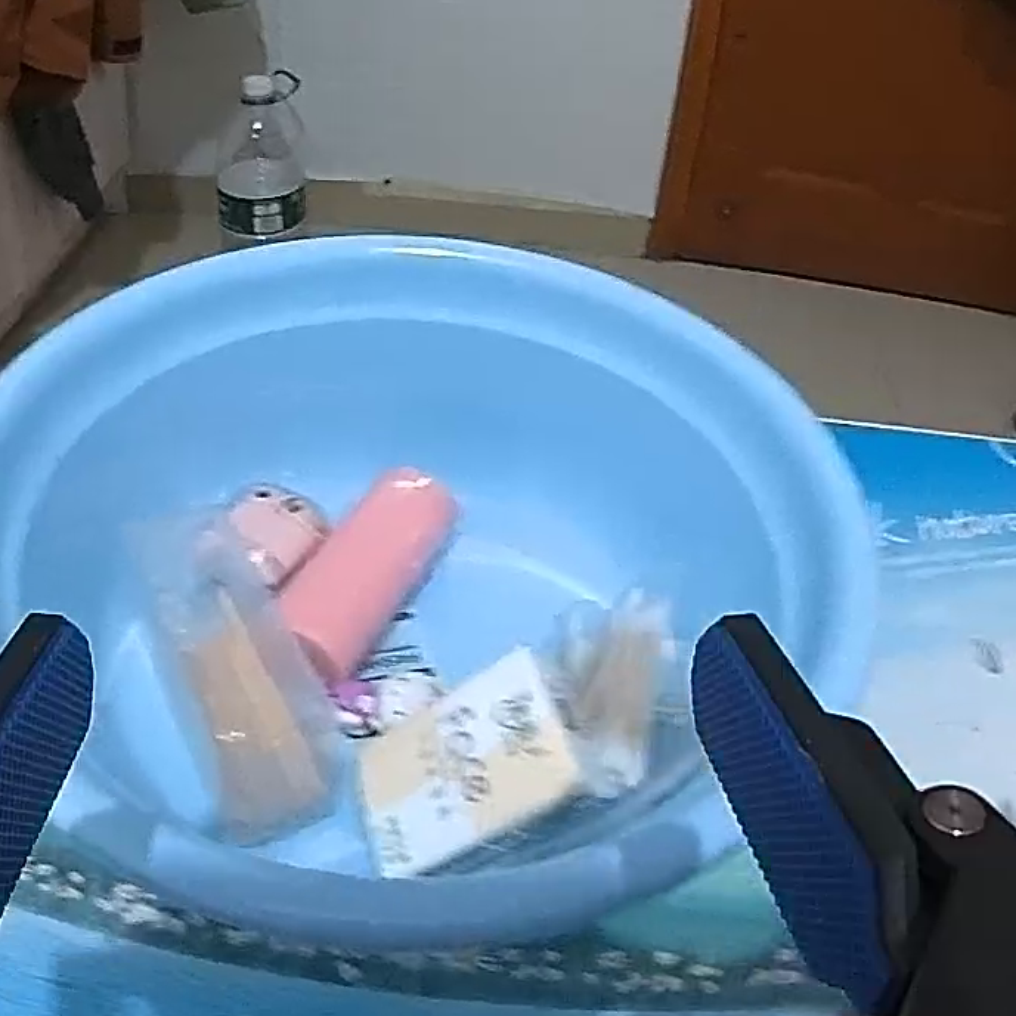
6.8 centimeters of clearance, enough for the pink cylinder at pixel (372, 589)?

Yes.

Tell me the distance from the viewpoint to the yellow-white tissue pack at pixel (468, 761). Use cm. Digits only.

22.0

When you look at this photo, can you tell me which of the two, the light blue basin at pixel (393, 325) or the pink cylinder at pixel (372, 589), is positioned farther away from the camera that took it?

light blue basin

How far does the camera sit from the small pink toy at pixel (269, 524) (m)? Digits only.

0.307

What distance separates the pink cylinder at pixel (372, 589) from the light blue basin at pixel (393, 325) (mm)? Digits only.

99

